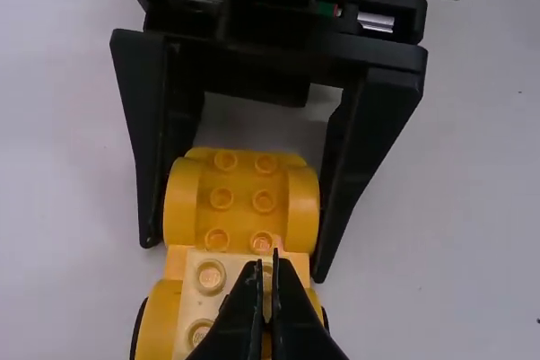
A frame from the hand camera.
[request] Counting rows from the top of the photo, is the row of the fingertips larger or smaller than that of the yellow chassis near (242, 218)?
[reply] Larger.
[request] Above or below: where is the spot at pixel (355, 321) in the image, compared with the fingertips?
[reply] Below.
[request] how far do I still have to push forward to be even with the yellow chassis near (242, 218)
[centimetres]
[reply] 3.3 centimetres.
